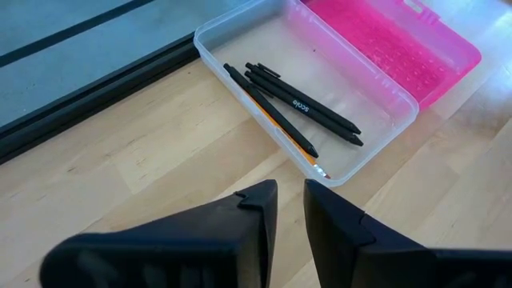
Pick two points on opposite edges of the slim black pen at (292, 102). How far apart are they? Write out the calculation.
Physical size ≈ 14.7 cm
Edges: (245, 74), (362, 144)
Size in pixels = √((362 − 245)² + (144 − 74)²) = 136 px
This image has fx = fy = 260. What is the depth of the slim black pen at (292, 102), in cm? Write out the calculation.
Depth = focal length × physical size ÷ size in pixels = 260 × 14.7 ÷ 136 = 28.1 cm
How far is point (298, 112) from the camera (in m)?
0.280
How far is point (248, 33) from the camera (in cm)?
31.5
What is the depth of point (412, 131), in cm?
28.6
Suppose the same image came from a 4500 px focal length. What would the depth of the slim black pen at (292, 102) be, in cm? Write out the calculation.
Depth = focal length × physical size ÷ size in pixels = 4500 × 14.7 ÷ 136 = 486.4 cm
